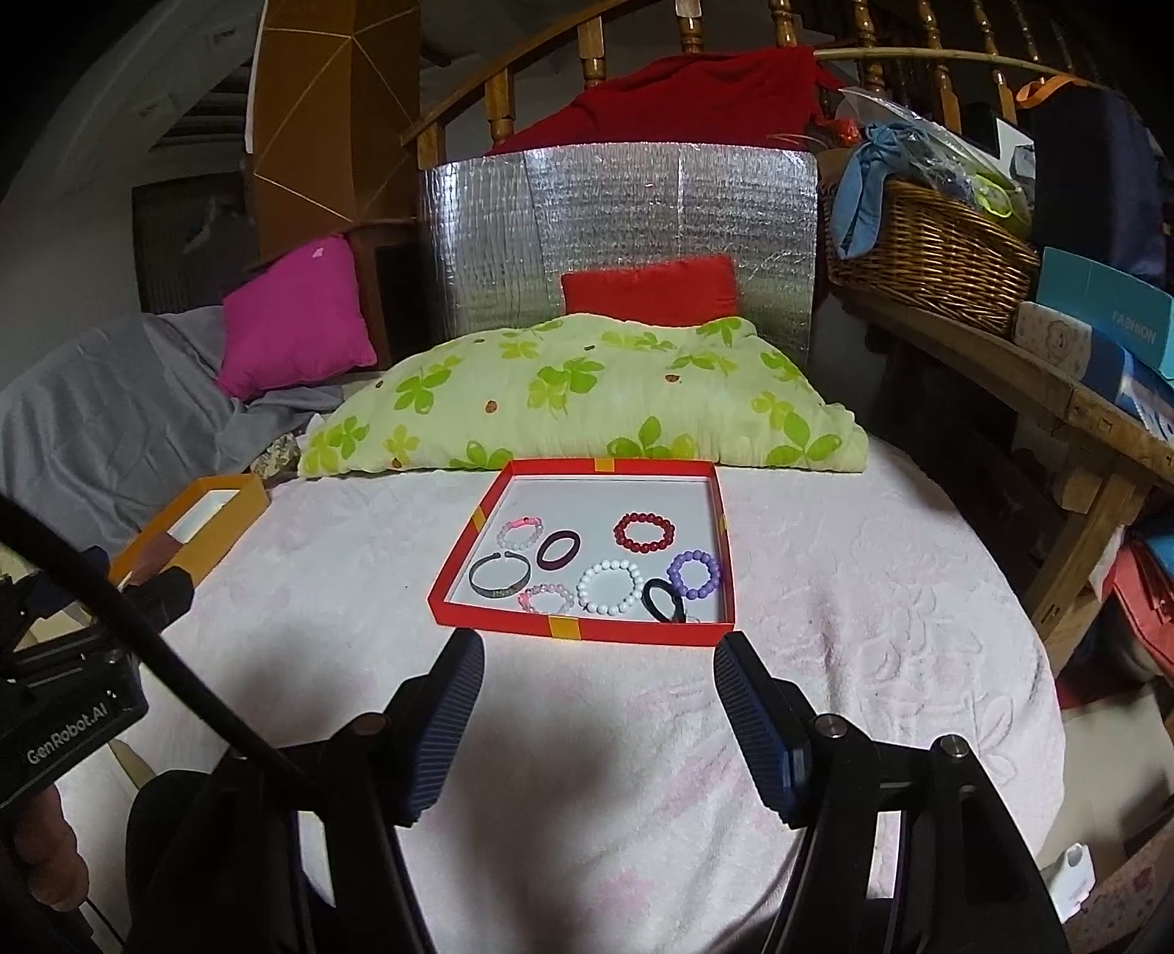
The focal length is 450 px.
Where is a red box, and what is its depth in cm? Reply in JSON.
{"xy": [450, 614], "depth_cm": 38.3}
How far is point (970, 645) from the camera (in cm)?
31.9
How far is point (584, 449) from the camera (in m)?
0.602
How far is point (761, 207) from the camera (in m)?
0.819
